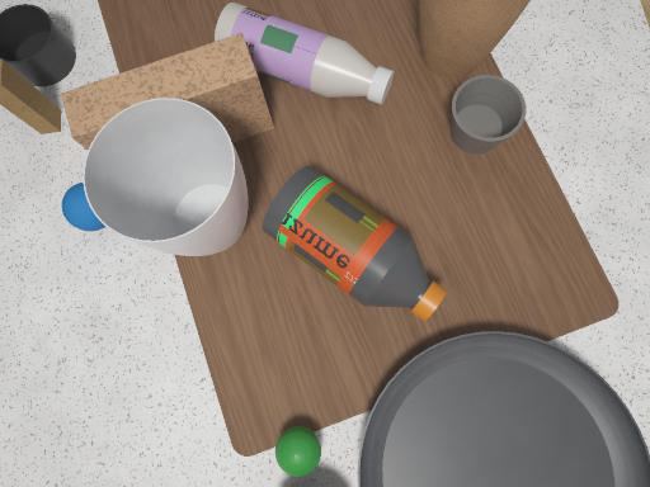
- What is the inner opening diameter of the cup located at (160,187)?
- approx. 0.097 m
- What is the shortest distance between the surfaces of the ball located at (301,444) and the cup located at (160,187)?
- approx. 0.148 m
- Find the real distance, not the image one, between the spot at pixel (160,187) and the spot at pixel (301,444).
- approx. 0.234 m
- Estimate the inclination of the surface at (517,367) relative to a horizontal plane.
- approx. 2 deg
